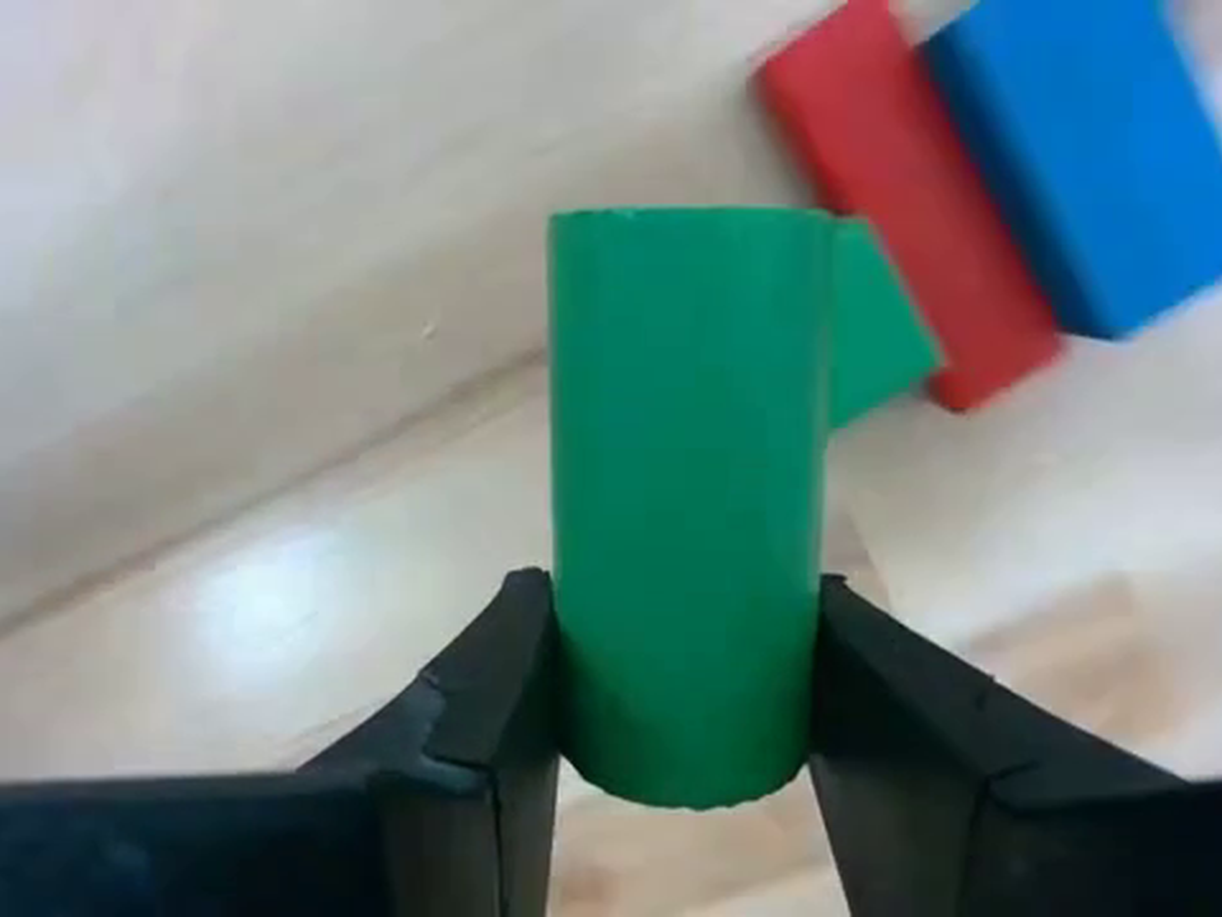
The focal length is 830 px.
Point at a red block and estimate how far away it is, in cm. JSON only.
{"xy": [902, 235], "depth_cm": 14.7}
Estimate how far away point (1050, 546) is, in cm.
17.9
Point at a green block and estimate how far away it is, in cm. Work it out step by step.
Pixel: (686, 497)
Endpoints: (700, 210), (700, 806)
Apparent span = 806 - 210 = 596 px
Actual span ≈ 5.9 cm
Depth = focal length · actual span / apparent span = 830 · 5.9 / 596 = 8.2 cm
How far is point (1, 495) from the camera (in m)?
0.184
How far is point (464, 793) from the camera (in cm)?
5.6
